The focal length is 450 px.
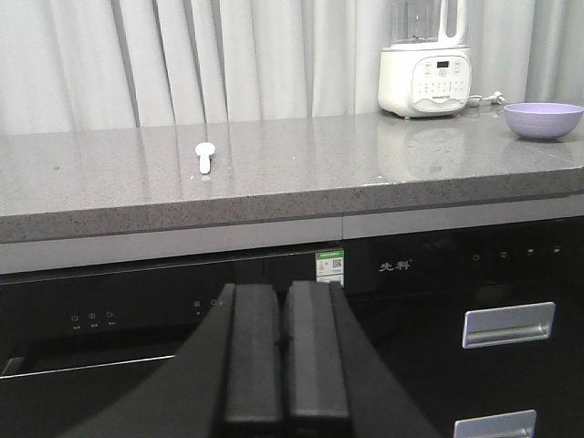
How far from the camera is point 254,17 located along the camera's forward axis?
117.7 cm

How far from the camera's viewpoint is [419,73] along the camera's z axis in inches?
42.03

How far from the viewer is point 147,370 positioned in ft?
2.300

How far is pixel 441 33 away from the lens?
1.106m

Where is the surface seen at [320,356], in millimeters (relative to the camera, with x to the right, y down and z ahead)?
(7, 30, 86)

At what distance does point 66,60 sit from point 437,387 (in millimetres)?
1153

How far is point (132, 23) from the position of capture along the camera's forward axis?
3.725 feet

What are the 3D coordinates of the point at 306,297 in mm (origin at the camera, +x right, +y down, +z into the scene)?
(6, 23, 105)

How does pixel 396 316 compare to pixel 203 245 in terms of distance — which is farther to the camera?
pixel 396 316

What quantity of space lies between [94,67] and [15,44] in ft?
0.626

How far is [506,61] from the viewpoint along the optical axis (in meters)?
1.283

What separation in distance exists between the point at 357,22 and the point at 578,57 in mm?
678

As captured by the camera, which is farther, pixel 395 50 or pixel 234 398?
pixel 395 50

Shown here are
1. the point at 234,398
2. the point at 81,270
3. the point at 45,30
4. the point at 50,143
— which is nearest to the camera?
the point at 234,398

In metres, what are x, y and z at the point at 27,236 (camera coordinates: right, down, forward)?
(-0.353, 0.050, 0.631)

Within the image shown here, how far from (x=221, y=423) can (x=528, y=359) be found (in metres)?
0.910

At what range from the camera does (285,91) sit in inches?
48.67

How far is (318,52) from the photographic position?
1205 mm

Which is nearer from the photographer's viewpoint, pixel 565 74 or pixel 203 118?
pixel 203 118

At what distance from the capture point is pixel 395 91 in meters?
1.121

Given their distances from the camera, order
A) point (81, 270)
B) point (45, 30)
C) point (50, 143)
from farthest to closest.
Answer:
point (45, 30)
point (50, 143)
point (81, 270)

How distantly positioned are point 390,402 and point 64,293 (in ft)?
2.214

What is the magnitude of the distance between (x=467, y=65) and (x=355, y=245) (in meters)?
0.633
